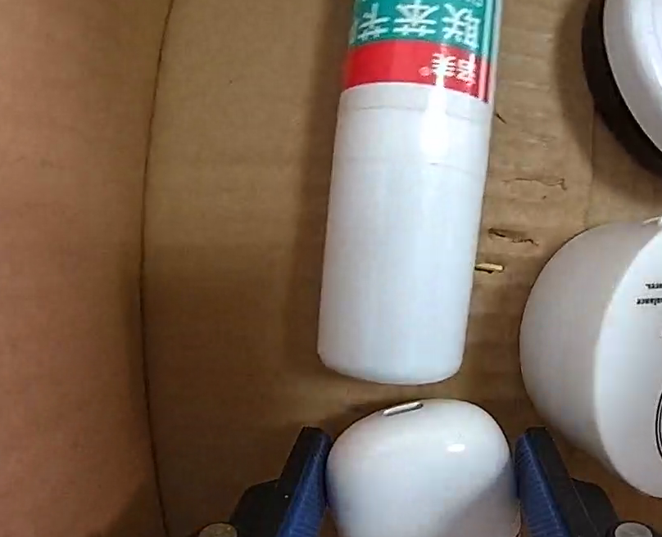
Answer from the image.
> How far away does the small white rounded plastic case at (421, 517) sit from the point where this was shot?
~9.8 centimeters
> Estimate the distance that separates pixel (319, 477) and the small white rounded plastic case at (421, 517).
~2.4 centimeters
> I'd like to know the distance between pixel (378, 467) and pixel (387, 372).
~2.2 centimeters
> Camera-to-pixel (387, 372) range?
~9.8 centimeters
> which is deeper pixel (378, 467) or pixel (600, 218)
pixel (600, 218)
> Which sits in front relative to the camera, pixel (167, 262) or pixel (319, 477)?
pixel (319, 477)
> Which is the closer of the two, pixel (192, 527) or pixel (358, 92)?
pixel (358, 92)
